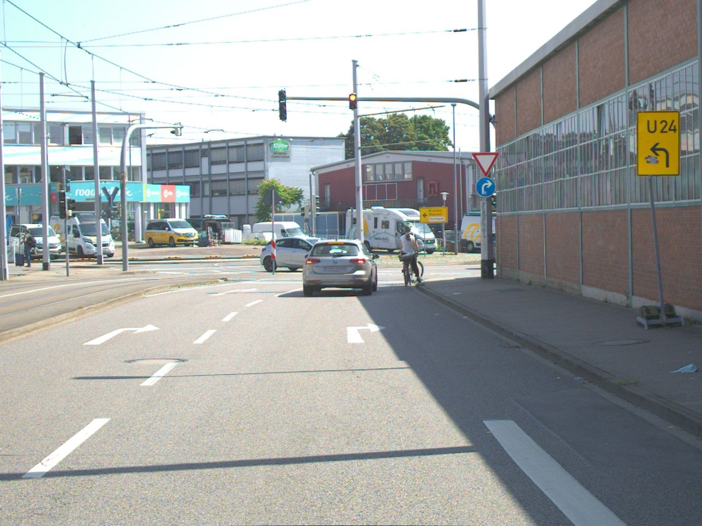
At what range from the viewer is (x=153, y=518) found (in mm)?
8233

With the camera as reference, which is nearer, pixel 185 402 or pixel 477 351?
pixel 185 402

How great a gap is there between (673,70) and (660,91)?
1.17 metres

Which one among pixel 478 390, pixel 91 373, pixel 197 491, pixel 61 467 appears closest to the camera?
pixel 197 491

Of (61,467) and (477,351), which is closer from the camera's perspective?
(61,467)

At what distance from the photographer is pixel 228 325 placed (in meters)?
26.1

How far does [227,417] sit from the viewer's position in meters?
12.9

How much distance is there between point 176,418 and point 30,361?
261 inches

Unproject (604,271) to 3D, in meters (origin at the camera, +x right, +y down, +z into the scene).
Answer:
(5.03, 0.18, 29.84)

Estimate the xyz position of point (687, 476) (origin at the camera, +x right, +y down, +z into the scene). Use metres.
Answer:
(2.13, 1.34, 9.53)

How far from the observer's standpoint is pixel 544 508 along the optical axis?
28.1 ft

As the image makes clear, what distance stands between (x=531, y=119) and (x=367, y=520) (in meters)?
32.9

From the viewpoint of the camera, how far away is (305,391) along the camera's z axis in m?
15.1

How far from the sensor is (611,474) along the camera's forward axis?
31.6 ft

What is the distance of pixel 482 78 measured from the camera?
44335 mm

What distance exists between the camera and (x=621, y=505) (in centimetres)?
864

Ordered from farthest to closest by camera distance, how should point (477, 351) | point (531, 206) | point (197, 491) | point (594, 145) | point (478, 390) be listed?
point (531, 206) → point (594, 145) → point (477, 351) → point (478, 390) → point (197, 491)

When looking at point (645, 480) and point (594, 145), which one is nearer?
point (645, 480)

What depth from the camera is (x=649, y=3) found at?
24.9 meters

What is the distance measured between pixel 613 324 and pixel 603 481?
1327cm

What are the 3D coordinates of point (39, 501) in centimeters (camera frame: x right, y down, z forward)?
(-182, 139, 879)

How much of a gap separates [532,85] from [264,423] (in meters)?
28.6

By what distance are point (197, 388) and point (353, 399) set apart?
1.82 meters
